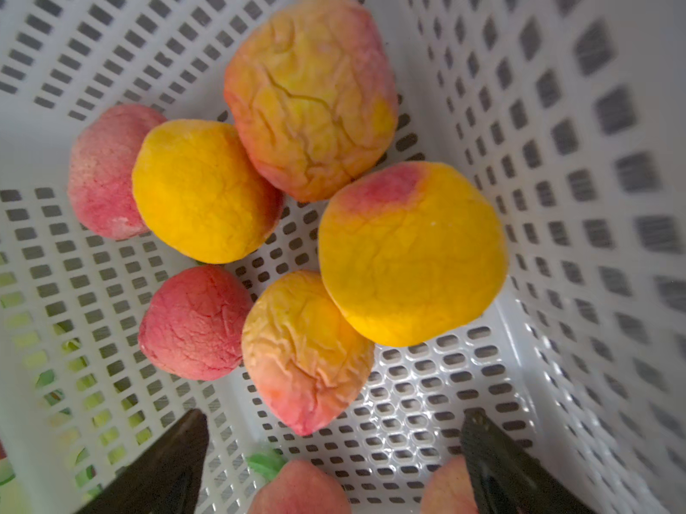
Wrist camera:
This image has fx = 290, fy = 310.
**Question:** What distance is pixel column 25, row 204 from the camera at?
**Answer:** Maybe 16 cm.

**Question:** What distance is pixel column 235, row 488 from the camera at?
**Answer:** Maybe 20 cm.

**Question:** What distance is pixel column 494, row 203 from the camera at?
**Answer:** Maybe 11 cm.

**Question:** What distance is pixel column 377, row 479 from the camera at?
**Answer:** Maybe 18 cm.

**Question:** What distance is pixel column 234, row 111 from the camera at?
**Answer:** Maybe 10 cm.

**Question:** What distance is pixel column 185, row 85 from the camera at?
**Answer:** Maybe 16 cm.

